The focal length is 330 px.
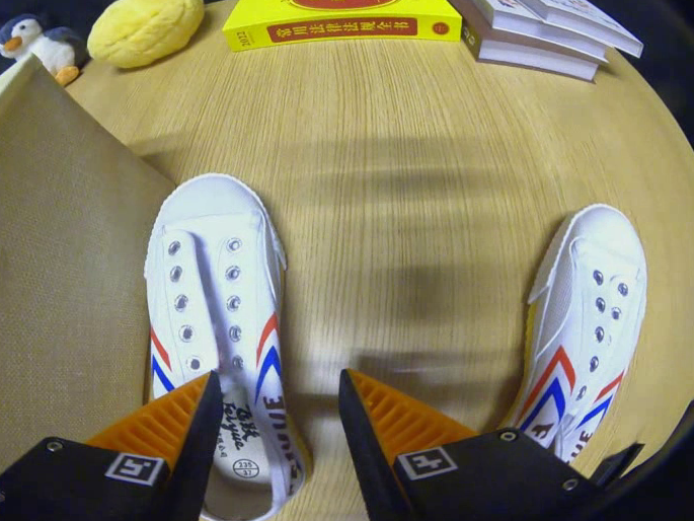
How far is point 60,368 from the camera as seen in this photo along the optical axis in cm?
10.6

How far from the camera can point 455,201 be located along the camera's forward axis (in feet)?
0.68

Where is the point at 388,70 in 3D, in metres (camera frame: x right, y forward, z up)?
(0.048, 0.258, 0.196)

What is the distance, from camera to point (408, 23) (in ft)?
0.84

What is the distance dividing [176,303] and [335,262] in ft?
0.31

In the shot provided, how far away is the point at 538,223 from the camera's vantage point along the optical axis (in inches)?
7.72

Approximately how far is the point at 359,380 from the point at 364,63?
0.30m

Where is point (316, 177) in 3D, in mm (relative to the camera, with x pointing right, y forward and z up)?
(-19, 218, 64)

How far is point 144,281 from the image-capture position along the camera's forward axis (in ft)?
0.60

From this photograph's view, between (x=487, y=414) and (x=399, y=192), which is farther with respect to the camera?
(x=399, y=192)

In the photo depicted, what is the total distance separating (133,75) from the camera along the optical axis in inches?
11.99

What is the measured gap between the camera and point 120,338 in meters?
0.16

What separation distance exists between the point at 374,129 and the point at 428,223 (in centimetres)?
9.5

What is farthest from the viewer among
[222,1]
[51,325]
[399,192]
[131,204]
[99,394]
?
[222,1]

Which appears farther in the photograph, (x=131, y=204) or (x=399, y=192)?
(x=399, y=192)

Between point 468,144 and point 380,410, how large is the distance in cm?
20.7

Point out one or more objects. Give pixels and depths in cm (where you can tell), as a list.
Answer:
- fabric storage box (21, 291)
- round wooden table (427, 169): 21.6 cm

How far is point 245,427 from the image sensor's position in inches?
5.57
